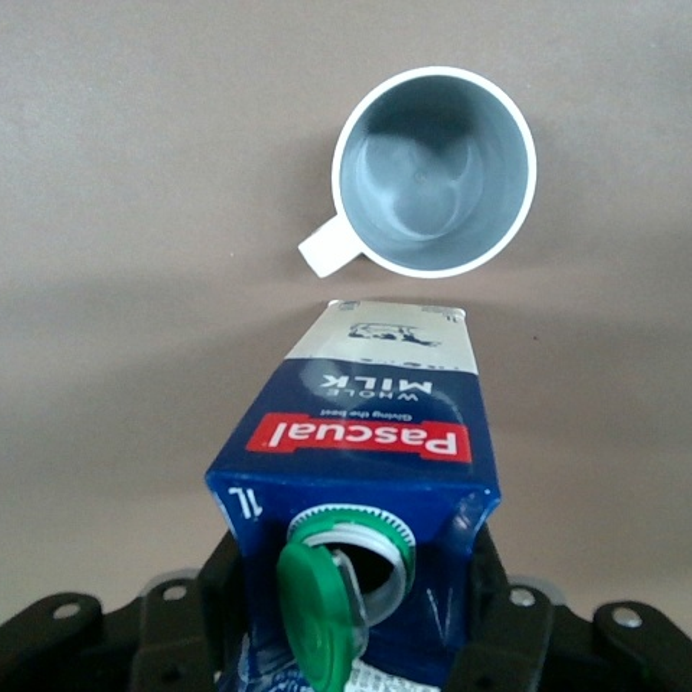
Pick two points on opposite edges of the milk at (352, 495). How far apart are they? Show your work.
True span ≈ 6.3 cm
Endpoints: (219, 500), (498, 491)
Span in pixels = sqrt((498 - 219)^2 + (500 - 491)^2) = 279 px
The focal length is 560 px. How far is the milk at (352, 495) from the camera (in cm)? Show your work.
Distance = focal length * true span / span in pixels = 560 * 6.3 / 279 = 12.6 cm
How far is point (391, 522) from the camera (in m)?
0.125
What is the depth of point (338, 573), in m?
0.114
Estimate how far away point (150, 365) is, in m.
0.342
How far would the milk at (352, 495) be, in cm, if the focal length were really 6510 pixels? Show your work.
Distance = focal length * true span / span in pixels = 6510 * 6.3 / 279 = 147.0 cm
